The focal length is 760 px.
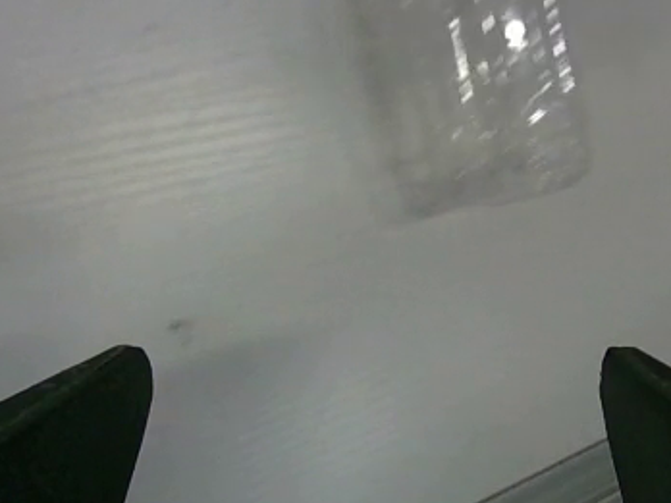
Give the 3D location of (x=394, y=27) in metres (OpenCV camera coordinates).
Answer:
(0.023, -0.087, 0.295)

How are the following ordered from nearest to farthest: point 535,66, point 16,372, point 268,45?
point 16,372, point 268,45, point 535,66

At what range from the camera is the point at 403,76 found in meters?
0.297

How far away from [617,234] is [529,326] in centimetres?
6.3

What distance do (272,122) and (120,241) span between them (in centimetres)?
6.9

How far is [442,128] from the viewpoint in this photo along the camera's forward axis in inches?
11.99

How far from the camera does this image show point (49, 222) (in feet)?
0.837

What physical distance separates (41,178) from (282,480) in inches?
5.47

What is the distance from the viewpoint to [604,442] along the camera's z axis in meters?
0.347

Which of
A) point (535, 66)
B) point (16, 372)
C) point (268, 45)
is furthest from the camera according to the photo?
point (535, 66)

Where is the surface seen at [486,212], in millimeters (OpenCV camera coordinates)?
(64, -16, 315)

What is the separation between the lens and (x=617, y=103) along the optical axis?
1.106ft

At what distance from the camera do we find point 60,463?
4.54 inches

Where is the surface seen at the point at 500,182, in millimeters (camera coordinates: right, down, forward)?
(70, -29, 316)

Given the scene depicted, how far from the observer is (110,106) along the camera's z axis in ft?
0.854

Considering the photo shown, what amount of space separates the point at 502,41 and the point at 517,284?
4.05 inches

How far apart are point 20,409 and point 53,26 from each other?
0.176 meters

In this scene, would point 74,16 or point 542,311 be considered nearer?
point 74,16

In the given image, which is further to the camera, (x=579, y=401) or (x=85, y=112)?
(x=579, y=401)

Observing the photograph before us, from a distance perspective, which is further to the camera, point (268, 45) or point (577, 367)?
point (577, 367)

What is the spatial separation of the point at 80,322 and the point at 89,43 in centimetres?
9.3

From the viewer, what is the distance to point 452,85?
1.002ft

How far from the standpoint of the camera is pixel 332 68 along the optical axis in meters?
0.287
